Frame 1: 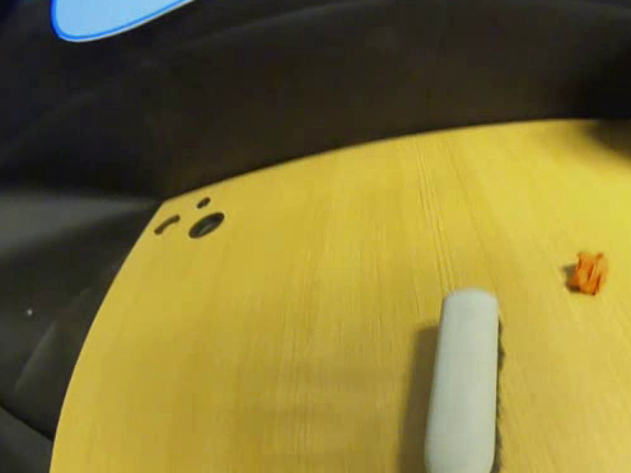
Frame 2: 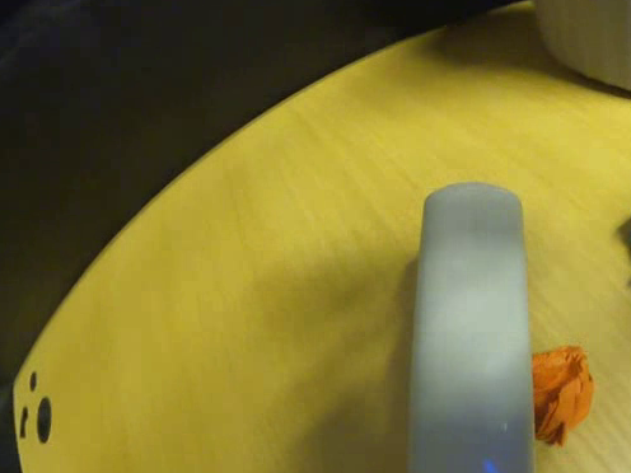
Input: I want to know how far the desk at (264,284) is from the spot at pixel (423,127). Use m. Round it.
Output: 0.15 m.
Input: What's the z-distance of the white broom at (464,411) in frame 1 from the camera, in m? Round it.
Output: 0.16 m.
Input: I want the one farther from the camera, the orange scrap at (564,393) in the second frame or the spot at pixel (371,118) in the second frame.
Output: The spot at pixel (371,118) in the second frame.
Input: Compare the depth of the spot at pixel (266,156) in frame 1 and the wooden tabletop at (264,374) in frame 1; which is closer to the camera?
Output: The wooden tabletop at (264,374) in frame 1.
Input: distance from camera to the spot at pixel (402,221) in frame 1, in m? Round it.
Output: 0.41 m.
